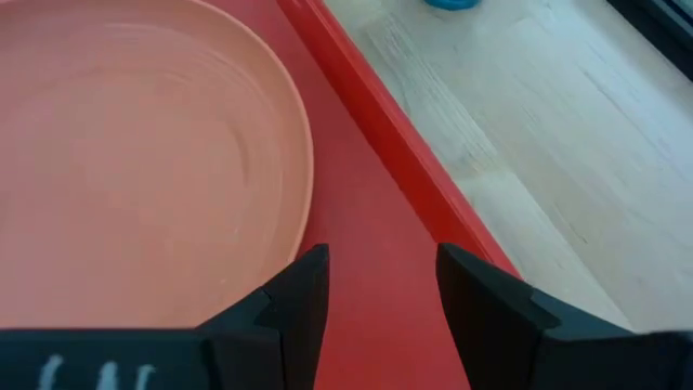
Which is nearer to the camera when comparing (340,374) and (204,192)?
(340,374)

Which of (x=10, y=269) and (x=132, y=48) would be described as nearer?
(x=10, y=269)

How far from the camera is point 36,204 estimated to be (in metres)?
0.19

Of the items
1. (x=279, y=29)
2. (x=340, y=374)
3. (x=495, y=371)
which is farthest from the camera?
(x=279, y=29)

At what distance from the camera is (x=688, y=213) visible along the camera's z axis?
0.682 feet

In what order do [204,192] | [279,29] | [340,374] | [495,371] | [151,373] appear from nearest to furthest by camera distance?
1. [151,373]
2. [495,371]
3. [340,374]
4. [204,192]
5. [279,29]

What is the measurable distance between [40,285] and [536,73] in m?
0.32

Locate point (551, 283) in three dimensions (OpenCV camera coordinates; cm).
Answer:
(11.3, 4.7, 19.1)

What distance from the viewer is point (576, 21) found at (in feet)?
0.85

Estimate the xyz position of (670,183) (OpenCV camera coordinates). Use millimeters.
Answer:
(201, -8, 215)

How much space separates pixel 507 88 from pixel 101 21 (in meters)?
0.27

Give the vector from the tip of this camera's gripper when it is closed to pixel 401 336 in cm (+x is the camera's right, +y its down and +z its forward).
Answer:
(1.7, 5.3, 6.9)

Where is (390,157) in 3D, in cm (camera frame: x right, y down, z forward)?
(2.6, -2.3, 20.8)

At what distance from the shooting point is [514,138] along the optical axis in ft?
0.73

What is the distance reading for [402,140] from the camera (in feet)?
0.65

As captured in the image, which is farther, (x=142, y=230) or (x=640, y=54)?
(x=640, y=54)

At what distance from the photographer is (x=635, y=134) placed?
227 millimetres

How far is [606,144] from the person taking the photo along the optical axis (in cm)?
22.3

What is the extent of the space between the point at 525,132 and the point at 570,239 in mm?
72

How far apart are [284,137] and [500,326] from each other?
0.510 ft

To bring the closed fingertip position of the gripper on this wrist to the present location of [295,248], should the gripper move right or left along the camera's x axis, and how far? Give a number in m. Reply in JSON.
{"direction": "left", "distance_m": 0.035}

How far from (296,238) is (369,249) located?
0.05 meters

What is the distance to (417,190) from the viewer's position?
0.651ft

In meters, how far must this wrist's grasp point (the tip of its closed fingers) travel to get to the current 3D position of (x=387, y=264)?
0.09

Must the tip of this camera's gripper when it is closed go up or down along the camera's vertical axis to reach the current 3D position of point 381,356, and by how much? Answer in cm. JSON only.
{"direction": "down", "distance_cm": 6.1}

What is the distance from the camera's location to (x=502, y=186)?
0.21 m

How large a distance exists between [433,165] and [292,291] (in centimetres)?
14.0
